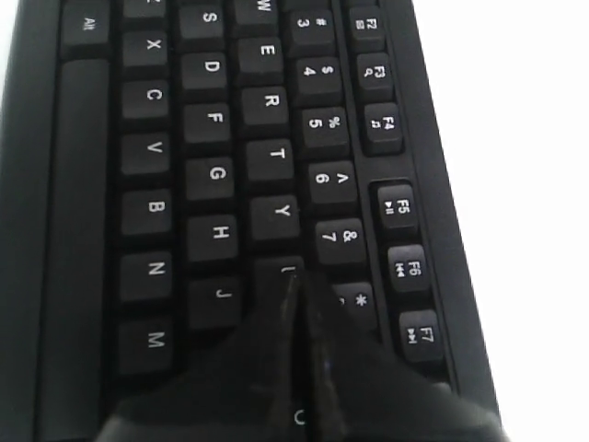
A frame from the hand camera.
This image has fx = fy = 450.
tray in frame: No.
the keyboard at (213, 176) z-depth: 14.1 centimeters.
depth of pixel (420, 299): 13.4 centimeters.
